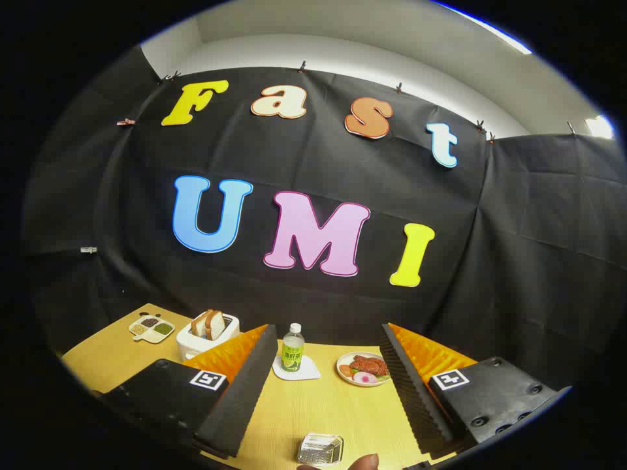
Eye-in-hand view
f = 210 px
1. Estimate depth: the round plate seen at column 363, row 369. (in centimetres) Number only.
55.5
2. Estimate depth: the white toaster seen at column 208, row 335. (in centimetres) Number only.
46.2
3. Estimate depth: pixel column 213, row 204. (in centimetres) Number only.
76.6
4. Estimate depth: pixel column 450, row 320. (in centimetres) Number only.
83.2
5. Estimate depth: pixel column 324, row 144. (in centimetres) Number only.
79.8
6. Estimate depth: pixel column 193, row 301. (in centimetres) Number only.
78.8
